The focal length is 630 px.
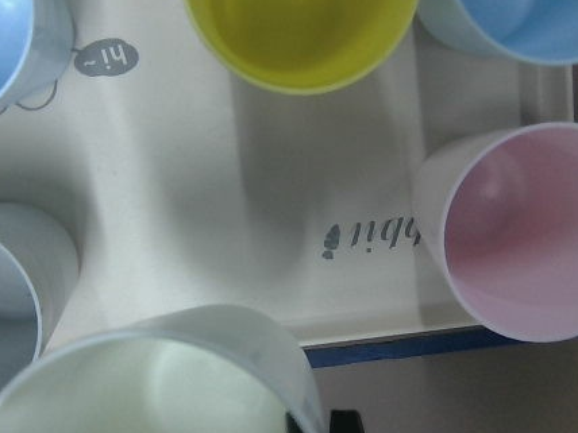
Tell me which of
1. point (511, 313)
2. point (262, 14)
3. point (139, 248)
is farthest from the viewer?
point (139, 248)

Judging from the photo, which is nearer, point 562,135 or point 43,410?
point 43,410

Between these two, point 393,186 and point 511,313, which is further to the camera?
point 393,186

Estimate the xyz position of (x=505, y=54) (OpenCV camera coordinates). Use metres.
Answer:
(0.069, -0.052, 0.203)

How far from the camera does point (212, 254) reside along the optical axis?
11.46 inches

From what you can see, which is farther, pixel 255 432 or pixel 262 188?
pixel 262 188

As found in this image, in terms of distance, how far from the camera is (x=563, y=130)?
0.211 meters

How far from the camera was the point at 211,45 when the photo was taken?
0.197m

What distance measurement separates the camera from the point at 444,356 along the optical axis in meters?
0.308

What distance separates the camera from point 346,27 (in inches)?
9.92

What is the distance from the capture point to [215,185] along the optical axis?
0.285 meters

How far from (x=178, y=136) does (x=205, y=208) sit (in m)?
0.034

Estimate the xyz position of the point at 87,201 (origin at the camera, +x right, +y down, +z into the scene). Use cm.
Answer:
(-9.1, -0.7, 28.5)

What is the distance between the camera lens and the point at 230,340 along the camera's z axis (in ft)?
0.478

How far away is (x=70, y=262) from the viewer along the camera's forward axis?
0.269 m

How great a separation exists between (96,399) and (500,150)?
198 millimetres

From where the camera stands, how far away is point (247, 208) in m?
0.287

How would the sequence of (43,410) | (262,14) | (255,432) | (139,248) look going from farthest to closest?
(139,248) > (262,14) > (255,432) > (43,410)

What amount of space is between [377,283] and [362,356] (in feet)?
0.122

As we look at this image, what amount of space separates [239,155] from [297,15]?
0.065m

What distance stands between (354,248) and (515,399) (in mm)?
118

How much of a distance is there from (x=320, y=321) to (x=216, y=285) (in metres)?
0.052

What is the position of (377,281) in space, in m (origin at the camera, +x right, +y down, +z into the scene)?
(0.041, 0.030, 0.297)
